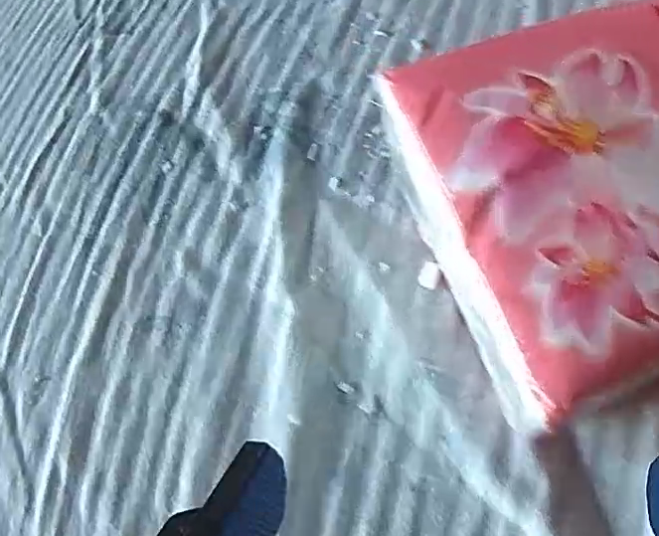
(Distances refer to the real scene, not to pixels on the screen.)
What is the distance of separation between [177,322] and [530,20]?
153mm

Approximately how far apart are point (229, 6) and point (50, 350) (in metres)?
0.14

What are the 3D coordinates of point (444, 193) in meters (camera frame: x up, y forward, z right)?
(0.014, 0.114, 0.022)

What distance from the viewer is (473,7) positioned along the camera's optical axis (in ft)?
0.65

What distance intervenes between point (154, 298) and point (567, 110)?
0.415 feet

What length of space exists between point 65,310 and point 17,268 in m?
0.03

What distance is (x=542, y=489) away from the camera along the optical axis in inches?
5.28

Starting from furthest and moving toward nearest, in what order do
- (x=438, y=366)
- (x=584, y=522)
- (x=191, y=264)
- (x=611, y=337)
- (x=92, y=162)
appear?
(x=92, y=162) > (x=191, y=264) > (x=438, y=366) > (x=584, y=522) > (x=611, y=337)

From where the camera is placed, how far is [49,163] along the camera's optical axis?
0.21 meters

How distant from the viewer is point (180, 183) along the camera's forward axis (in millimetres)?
193

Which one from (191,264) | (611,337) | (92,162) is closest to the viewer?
(611,337)

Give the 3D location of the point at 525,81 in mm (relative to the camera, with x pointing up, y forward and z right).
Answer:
(39, 116, 39)

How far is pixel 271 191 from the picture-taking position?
18.4cm

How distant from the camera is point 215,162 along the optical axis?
193mm

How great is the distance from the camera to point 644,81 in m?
0.11

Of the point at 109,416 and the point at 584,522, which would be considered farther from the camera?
the point at 109,416

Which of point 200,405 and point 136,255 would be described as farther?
point 136,255

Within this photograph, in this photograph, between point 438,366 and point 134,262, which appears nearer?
point 438,366

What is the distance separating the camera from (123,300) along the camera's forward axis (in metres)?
0.18

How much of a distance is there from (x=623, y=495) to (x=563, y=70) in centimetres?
10.2

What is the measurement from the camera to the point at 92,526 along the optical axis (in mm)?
156

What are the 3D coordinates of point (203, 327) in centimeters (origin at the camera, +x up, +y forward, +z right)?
(-1.7, 17.1, -3.6)

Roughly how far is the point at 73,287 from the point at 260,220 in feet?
0.22
